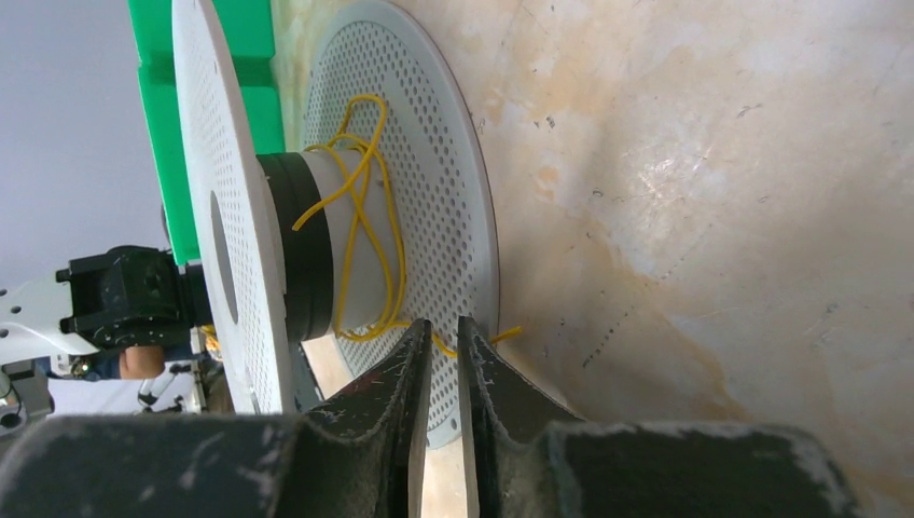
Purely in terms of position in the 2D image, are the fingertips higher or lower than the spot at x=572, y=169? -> The fingertips are lower in the 2D image.
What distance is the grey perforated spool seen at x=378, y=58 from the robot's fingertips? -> The distance from the fingertips to the grey perforated spool seen at x=378, y=58 is 11.0cm.
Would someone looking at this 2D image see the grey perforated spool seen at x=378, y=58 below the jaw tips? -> No.
